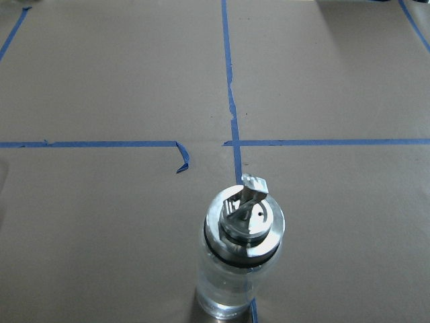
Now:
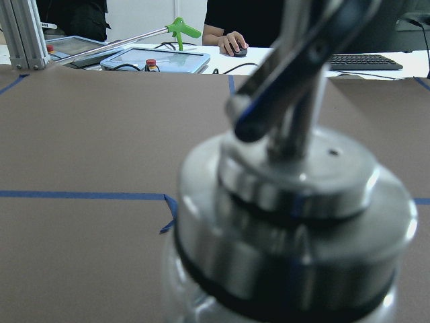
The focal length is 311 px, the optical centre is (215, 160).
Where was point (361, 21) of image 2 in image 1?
moved
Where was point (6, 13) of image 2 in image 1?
out of view
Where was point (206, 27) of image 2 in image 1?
out of view
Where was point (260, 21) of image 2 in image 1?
out of view
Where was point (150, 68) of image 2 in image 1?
out of view
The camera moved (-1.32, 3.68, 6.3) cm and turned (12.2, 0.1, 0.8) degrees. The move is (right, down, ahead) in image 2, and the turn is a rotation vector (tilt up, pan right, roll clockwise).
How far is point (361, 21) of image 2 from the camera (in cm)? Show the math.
Match in image 1: it moved, so can't triangulate
Depth ≈ 12.2 cm
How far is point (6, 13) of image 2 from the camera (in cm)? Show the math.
Match in image 1: out of view, so can't triangulate
Depth ≈ 55.6 cm
